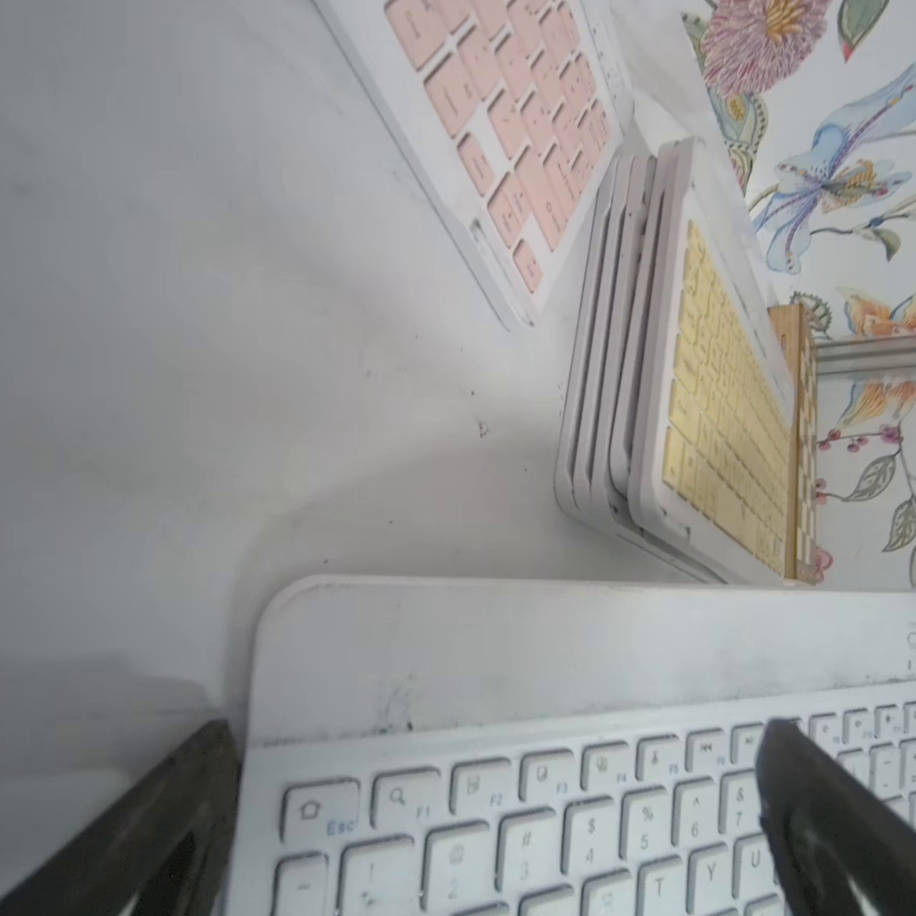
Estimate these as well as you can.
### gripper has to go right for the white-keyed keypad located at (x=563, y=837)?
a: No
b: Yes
b

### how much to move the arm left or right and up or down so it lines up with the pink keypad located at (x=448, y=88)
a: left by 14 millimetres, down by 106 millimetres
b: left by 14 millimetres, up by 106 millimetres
b

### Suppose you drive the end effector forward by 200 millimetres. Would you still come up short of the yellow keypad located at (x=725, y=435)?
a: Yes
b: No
b

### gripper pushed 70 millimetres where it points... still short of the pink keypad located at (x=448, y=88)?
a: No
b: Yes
b

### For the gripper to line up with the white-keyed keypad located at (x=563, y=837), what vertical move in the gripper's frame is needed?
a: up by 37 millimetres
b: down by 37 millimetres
b

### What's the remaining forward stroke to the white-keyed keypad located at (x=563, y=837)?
7 millimetres

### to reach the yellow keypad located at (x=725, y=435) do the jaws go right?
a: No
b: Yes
b

